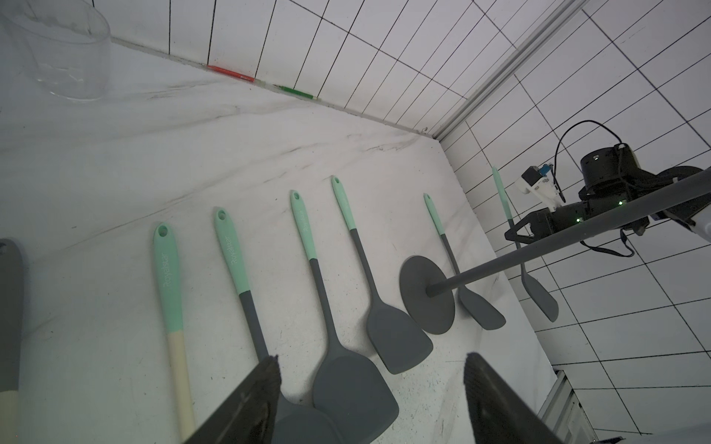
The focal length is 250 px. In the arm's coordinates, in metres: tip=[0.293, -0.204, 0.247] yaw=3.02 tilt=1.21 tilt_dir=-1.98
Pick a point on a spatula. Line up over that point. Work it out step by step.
Spatula: at (354, 396)
Spot straight below the gripper: (231, 400)
Gap right in the image ≈ 0.129 m
Gap up in the image ≈ 0.006 m
Image right, in the arm's axes = (cos(yaw), sin(yaw)) = (cos(3.02), sin(3.02)) = (-0.993, 0.121)
Image up, in the arm's axes = (-sin(yaw), cos(yaw)) = (-0.121, -0.993)
Move = gap right * image right + gap up * image up = 0.129 * (-0.993, 0.121) + 0.006 * (-0.121, -0.993) = (-0.129, 0.010) m
New position = tip + move = (0.293, -0.204) + (-0.129, 0.010) = (0.164, -0.194) m
Distance to move = sqrt((-0.129)^2 + 0.010^2) = 0.129 m
Lined up to begin with (within 0.02 m)? 0.129 >= 0.02, so no
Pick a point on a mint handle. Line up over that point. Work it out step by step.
Mint handle: at (164, 239)
Spot straight below the gripper: (231, 400)
Gap right in the image ≈ -0.109 m
Gap up in the image ≈ 0.130 m
Image right, in the arm's axes = (cos(yaw), sin(yaw)) = (cos(3.02), sin(3.02)) = (-0.993, 0.121)
Image up, in the arm's axes = (-sin(yaw), cos(yaw)) = (-0.121, -0.993)
Move = gap right * image right + gap up * image up = -0.109 * (-0.993, 0.121) + 0.130 * (-0.121, -0.993) = (0.093, -0.142) m
New position = tip + move = (0.293, -0.204) + (0.093, -0.142) = (0.386, -0.346) m
Distance to move = sqrt(0.093^2 + (-0.142)^2) = 0.170 m
Lined up to begin with (within 0.02 m)? 0.170 >= 0.02, so no
